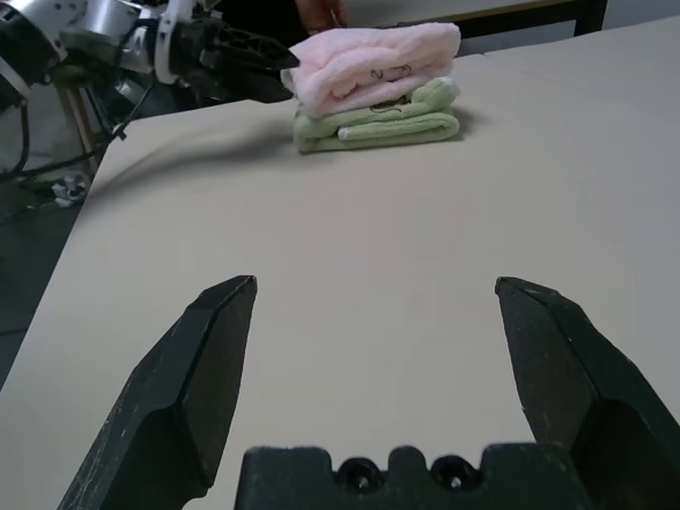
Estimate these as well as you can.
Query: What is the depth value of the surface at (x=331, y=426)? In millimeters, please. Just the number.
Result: 207
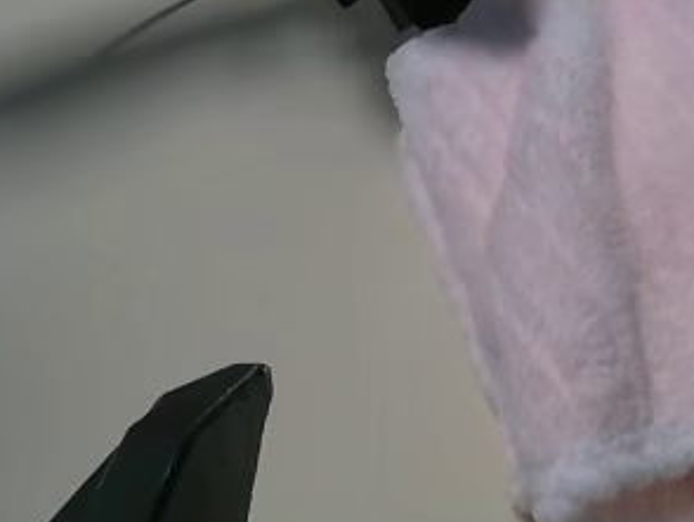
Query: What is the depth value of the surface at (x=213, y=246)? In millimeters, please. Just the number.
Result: 275
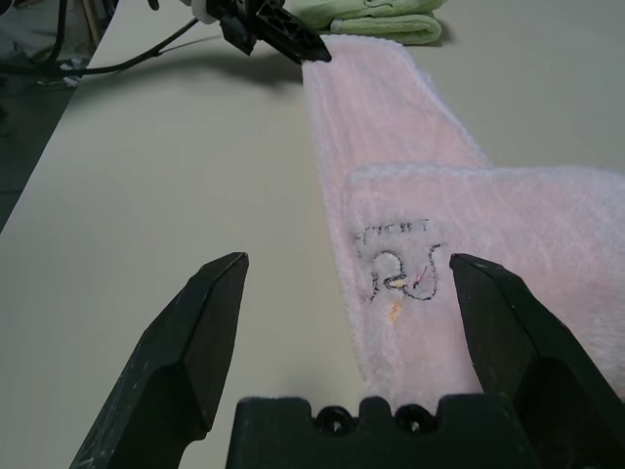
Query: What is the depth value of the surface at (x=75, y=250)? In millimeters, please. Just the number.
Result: 208
